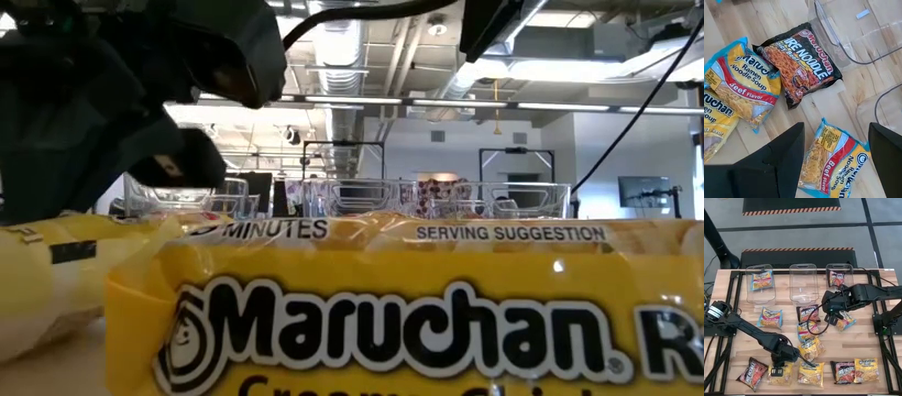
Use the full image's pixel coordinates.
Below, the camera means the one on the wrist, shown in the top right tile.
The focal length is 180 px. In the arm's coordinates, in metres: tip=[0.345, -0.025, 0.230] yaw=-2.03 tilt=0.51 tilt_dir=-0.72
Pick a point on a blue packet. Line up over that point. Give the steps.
Blue packet: at (832, 159)
Going straight down, the gripper lands at: (808, 126)
Offset right in the image ≈ 0.036 m
Offset up in the image ≈ -0.055 m
Image right, in the arm's axes = (cos(yaw), sin(yaw)) = (cos(-2.03), sin(-2.03)) = (-0.443, -0.896)
Image up, in the arm's axes = (-sin(yaw), cos(yaw)) = (0.896, -0.443)
Move = offset right × image right + offset up × image up = 0.036 × (-0.443, -0.896) + (-0.055) × (0.896, -0.443) = (-0.065, -0.008) m
New position = tip + move = (0.345, -0.025) + (-0.065, -0.008) = (0.280, -0.033) m
Distance to move = √((-0.065)² + (-0.008)²) = 0.065 m
Lined up already (within 0.02 m)? 0.065 ≥ 0.02, so no
